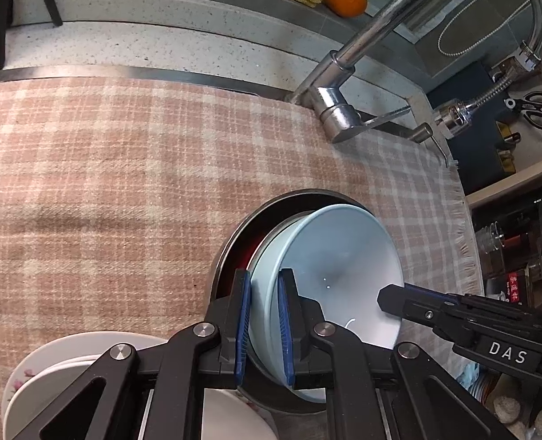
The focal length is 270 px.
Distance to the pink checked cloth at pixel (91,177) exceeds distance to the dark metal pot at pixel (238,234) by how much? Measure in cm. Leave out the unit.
3.4
